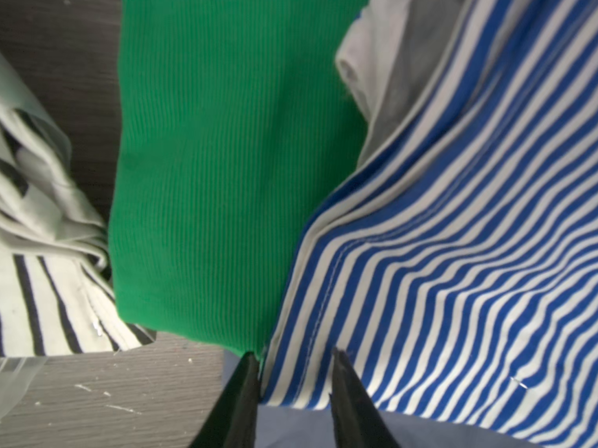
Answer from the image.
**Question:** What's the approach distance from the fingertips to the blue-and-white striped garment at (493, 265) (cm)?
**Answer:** around 2.0cm

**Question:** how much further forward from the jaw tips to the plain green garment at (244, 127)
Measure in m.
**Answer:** around 0.035m

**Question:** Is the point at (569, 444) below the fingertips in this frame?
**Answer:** yes

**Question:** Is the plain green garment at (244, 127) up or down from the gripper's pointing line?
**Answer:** up

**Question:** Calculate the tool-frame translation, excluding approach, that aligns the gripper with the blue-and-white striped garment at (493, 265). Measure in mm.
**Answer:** 71mm right and 26mm up

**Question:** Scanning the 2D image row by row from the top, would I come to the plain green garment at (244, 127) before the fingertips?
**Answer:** yes

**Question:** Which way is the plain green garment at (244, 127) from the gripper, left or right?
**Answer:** left

